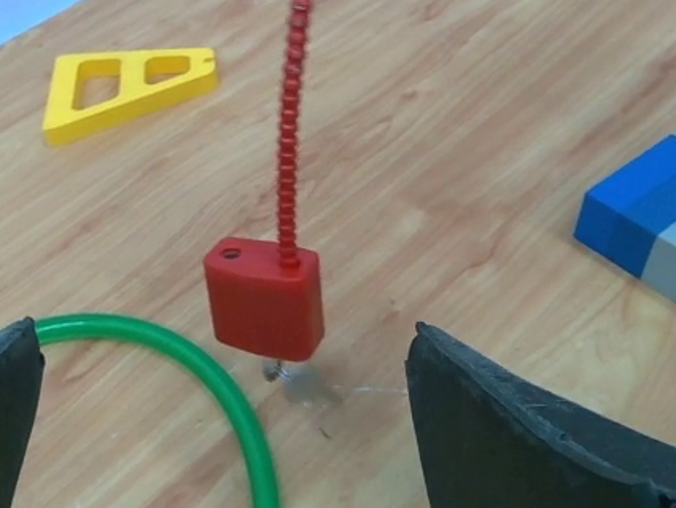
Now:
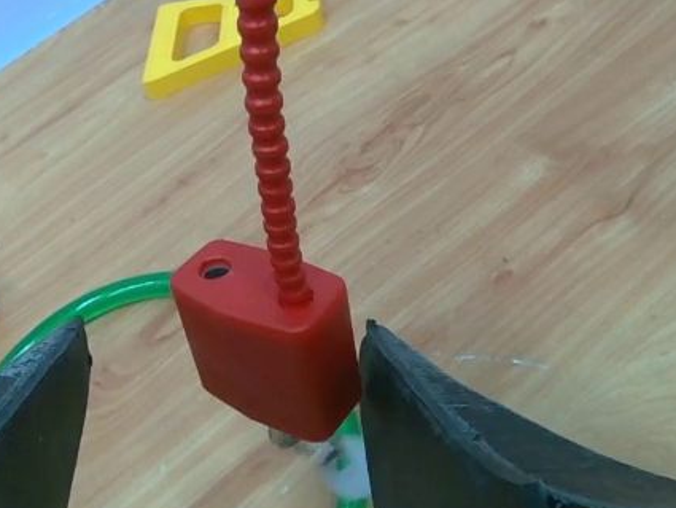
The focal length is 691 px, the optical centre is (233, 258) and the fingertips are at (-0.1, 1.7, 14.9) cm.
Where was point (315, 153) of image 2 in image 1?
[216, 203]
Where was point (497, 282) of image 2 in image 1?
[386, 322]
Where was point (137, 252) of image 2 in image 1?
[41, 296]
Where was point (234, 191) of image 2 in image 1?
[138, 238]
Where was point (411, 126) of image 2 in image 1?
[303, 181]
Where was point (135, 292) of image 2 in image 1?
[45, 334]
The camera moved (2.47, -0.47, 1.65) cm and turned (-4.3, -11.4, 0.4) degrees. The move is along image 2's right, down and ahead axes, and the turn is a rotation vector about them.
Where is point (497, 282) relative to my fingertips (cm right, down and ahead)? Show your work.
Same point in image 1: (386, 322)
Lens distortion: small
Without the rotation = (386, 322) rotated by (4.3, 11.4, -0.4) degrees = (538, 271)
Parallax in x = 538 - 497 = 41 px
Pixels from centre = 538 - 233 = 305 px
Depth = (focal length * move right - pixels from centre * move ahead) / parallax = (691 * 2.47 - 305 * 1.65) / 41 = (1706.77 - 503.25) / 41 = 1203.52 / 41 = 29.4 cm
Right of the camera = (x - centre x) * depth / focal length = (497 - 233) * 29.4 / 691 = 11.2 cm
Down from the camera = (y - centre y) * depth / focal length = (282 - 258) * 29.4 / 691 = 1.0 cm
From the fingertips = (right, down, depth) - fingertips = (11.2, 1.0, 29.4) - (-0.1, 1.7, 14.9) = (11.3, -0.7, 14.5) cm
Between the fingers? no
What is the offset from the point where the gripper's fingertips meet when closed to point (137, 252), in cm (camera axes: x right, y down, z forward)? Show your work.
Same point in image 1: (41, 296)
Lens distortion: small
Without the rotation = (41, 296) rotated by (4.3, 11.4, -0.4) degrees = (183, 244)
Parallax in x = 183 - 137 = 46 px
Pixels from centre = 183 - 233 = -50 px
Depth = (focal length * move right - pixels from centre * move ahead) / parallax = (691 * 2.47 - (-50) * 1.65) / 46 = (1706.77 - (-82.5)) / 46 = 1789.27 / 46 = 38.9 cm
Right of the camera = (x - centre x) * depth / focal length = (137 - 233) * 38.9 / 691 = -5.4 cm
Down from the camera = (y - centre y) * depth / focal length = (252 - 258) * 38.9 / 691 = -0.3 cm
From the fingertips = (right, down, depth) - fingertips = (-5.4, -0.3, 38.9) - (-0.1, 1.7, 14.9) = (-5.3, -2.0, 24.0) cm
Between the fingers? no
